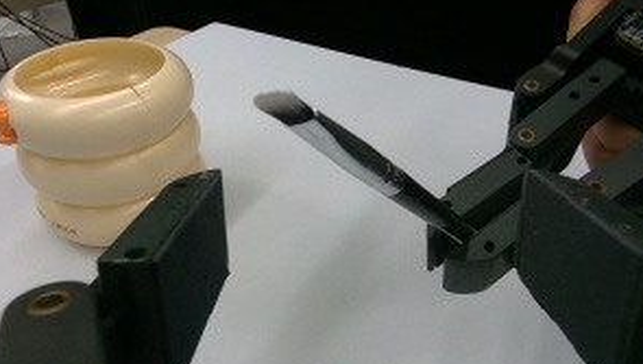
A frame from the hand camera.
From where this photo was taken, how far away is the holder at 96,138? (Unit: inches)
Roughly 9.3 inches
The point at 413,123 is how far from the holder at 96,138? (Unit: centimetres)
Roughly 26.0 centimetres
